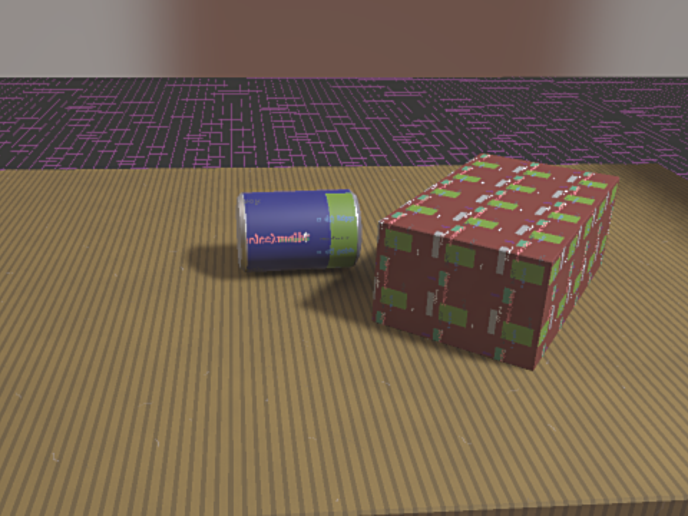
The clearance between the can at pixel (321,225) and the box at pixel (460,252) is 5 cm.
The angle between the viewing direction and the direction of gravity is 66 deg.
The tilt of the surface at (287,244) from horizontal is 87 deg.
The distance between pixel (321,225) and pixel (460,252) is 15 cm.
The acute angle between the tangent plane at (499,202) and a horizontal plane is 0 deg.
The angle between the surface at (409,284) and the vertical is 0 deg.
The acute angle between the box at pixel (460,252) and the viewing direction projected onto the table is 28 deg.
